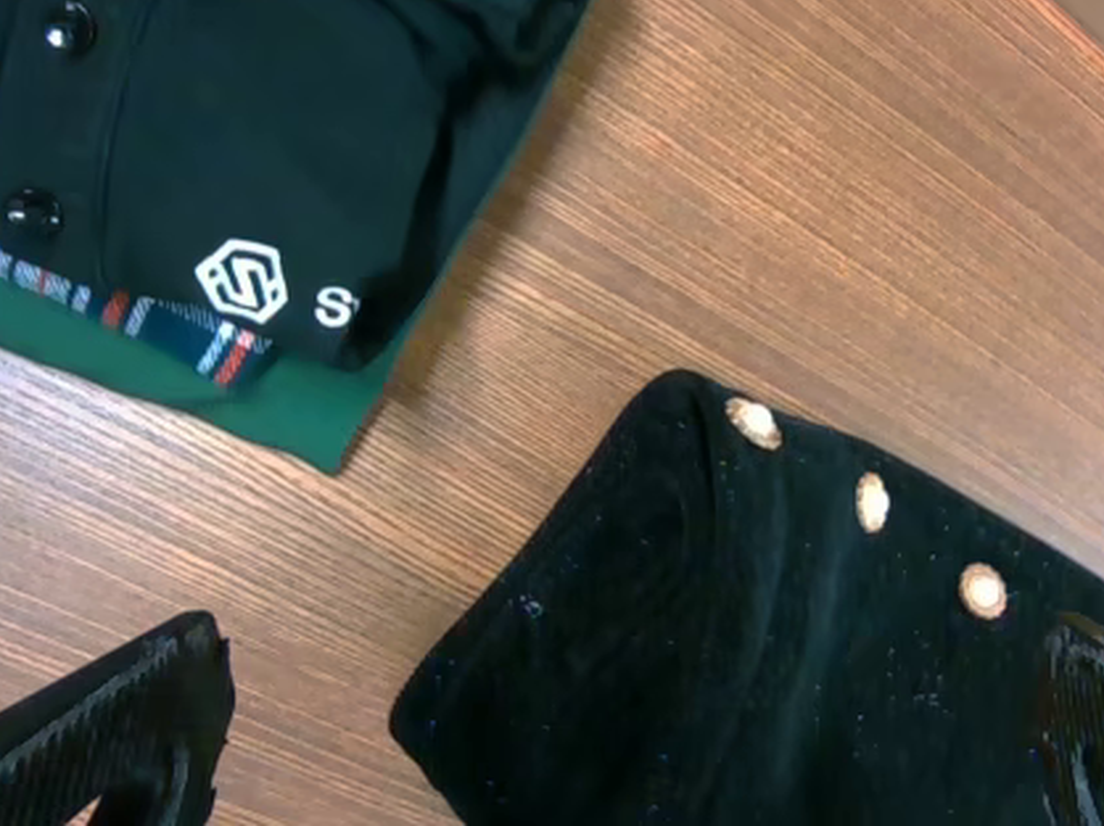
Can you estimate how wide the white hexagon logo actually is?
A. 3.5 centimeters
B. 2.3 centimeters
B

